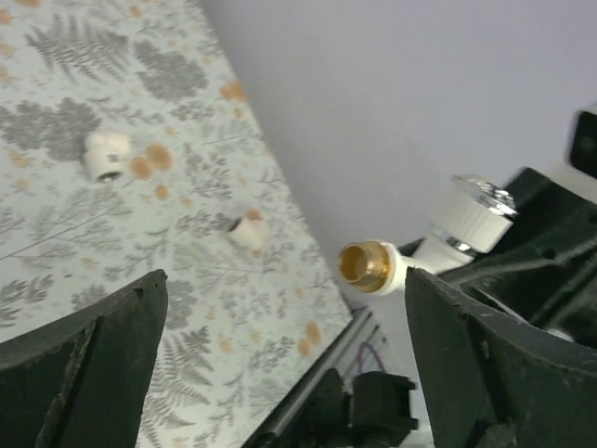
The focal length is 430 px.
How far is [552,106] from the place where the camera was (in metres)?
0.639

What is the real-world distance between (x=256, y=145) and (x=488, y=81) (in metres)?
0.393

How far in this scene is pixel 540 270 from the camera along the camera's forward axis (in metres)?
0.245

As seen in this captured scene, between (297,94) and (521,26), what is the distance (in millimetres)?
379

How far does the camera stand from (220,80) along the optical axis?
750 millimetres

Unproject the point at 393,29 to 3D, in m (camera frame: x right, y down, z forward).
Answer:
(0.158, -0.322, 0.706)

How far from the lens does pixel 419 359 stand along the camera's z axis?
0.130 m

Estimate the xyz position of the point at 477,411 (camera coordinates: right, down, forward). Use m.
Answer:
(0.038, 0.040, 0.090)

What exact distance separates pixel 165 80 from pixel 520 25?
0.534 meters

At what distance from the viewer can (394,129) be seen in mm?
745

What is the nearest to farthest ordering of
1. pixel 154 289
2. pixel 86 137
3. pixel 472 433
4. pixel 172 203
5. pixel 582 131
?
pixel 472 433, pixel 154 289, pixel 582 131, pixel 86 137, pixel 172 203

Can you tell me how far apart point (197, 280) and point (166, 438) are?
18.3 centimetres

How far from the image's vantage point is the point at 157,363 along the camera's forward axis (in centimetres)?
44.2

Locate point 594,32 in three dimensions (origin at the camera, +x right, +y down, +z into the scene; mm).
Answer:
(414, -269, 597)

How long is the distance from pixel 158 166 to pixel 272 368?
0.309m

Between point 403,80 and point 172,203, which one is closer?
point 172,203

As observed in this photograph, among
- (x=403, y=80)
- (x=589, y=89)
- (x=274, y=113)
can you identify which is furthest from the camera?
(x=274, y=113)

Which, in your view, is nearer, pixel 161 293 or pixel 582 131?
pixel 161 293

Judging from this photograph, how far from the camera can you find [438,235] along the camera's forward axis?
0.229 meters

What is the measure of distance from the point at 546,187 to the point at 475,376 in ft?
0.727

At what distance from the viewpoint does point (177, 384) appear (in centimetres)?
45.0

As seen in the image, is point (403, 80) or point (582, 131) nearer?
point (582, 131)

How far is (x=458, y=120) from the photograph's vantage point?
69.9 cm
